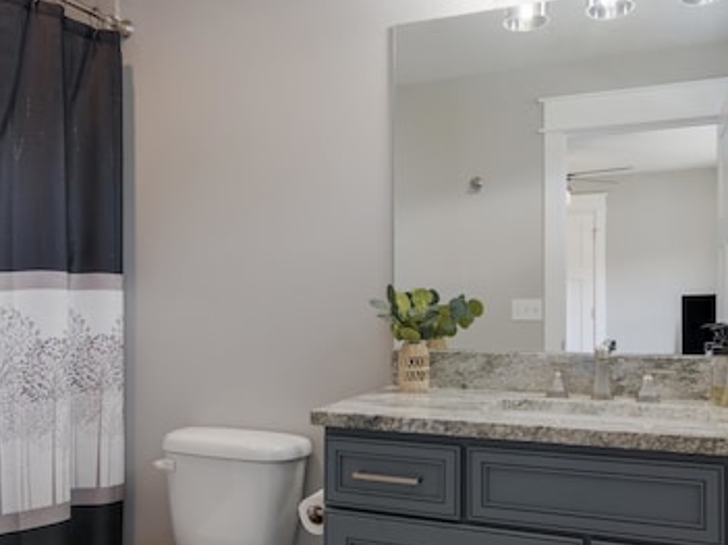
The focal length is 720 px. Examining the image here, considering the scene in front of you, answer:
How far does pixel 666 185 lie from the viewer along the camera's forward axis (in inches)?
76.5

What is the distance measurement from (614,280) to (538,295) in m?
0.20

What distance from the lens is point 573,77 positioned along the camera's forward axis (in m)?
2.02

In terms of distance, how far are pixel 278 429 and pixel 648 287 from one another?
113 centimetres

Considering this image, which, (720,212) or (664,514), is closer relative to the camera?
(664,514)

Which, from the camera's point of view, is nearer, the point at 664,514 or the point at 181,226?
the point at 664,514

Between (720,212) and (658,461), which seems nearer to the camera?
(658,461)

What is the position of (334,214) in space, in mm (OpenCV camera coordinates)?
(-92, -172, 2190)

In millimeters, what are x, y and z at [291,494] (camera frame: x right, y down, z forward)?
(-217, 658, 2085)

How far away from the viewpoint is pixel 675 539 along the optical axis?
53.3 inches

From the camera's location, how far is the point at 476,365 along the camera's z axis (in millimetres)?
2049

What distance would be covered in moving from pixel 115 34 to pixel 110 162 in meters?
0.43

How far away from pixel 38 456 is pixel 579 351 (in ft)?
5.13

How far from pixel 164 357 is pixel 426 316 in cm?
93

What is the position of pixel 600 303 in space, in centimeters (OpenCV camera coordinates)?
(62, 9, 196)

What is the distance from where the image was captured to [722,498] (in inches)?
52.3

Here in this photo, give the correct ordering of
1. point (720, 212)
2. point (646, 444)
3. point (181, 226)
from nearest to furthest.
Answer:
point (646, 444) → point (720, 212) → point (181, 226)

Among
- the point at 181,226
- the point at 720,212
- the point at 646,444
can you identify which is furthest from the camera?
the point at 181,226

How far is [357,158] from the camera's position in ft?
7.13

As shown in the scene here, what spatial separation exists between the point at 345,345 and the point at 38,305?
3.00 feet

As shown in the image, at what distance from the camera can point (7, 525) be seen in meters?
1.93

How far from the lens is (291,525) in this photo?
6.88 feet

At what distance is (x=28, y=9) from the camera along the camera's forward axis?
2088mm
